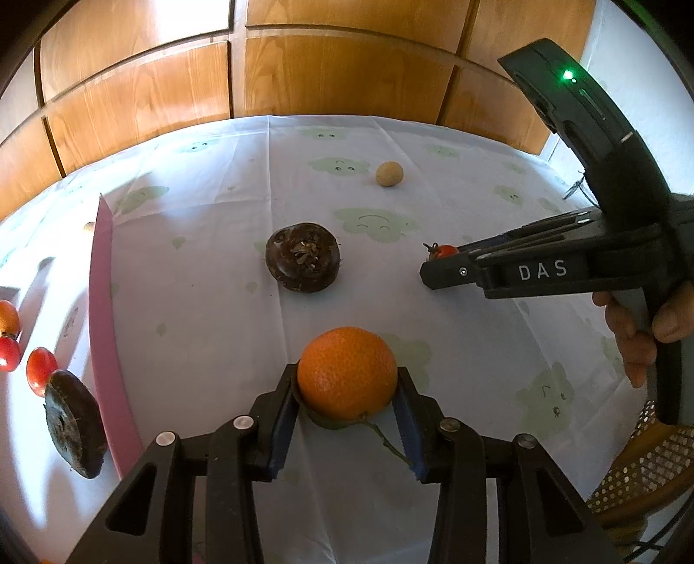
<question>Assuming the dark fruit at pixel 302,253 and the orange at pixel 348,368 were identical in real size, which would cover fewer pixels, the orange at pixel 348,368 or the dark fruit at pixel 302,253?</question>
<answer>the dark fruit</answer>
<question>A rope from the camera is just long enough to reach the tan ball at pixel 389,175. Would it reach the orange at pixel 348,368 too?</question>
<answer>yes</answer>
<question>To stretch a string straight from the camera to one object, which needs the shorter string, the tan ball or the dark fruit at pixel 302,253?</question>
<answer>the dark fruit</answer>
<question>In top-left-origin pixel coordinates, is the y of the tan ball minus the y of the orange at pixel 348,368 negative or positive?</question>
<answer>negative</answer>
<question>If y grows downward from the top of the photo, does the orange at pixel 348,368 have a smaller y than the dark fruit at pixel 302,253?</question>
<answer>no</answer>
